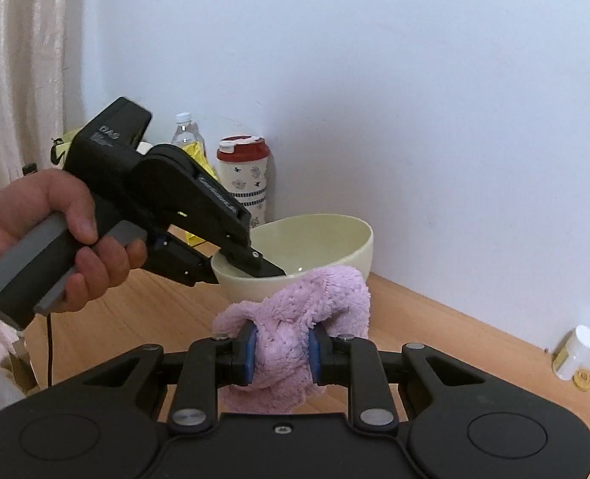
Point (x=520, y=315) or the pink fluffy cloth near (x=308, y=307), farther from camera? point (x=520, y=315)
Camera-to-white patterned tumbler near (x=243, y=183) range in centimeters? 53.2 centimetres
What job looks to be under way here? Wiping a bowl with a cloth
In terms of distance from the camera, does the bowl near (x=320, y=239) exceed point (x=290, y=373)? yes
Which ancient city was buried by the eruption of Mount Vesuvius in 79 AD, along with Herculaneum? Pompeii
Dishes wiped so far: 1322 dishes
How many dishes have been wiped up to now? So far, 1322 dishes have been wiped.
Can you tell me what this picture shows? A hand-held black gripper holds a pale bowl by its rim while another gripper in the foreground holds a fluffy pink cloth against it, above a wooden table by a plain wall.
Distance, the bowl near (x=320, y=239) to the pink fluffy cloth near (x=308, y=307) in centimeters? 15.9 centimetres
